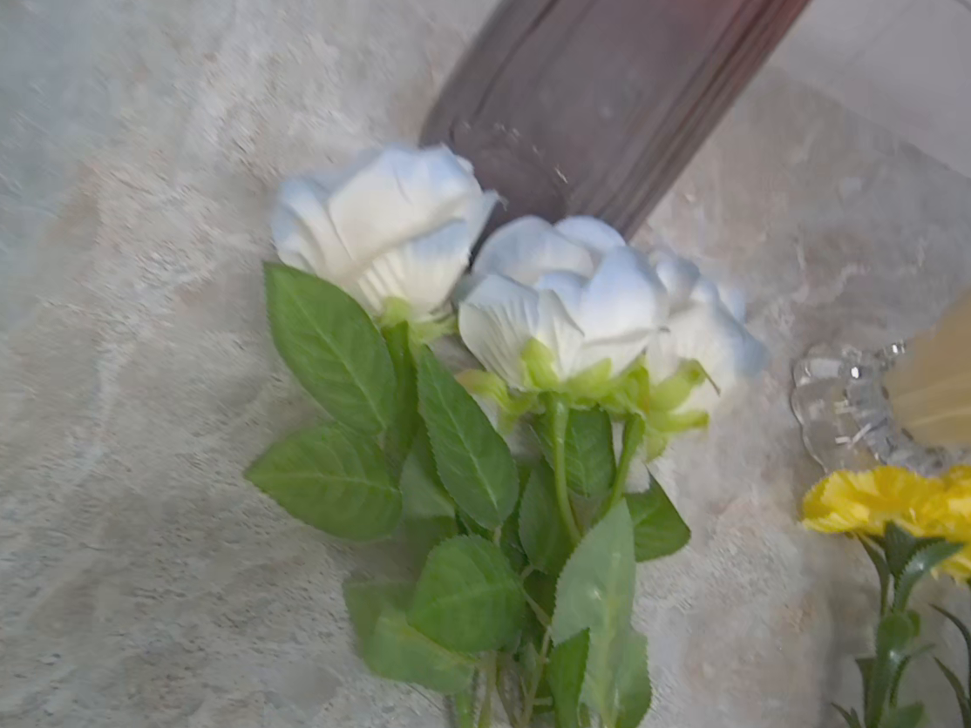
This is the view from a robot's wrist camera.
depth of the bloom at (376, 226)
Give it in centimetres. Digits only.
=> 18.5
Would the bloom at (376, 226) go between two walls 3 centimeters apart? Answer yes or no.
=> No.
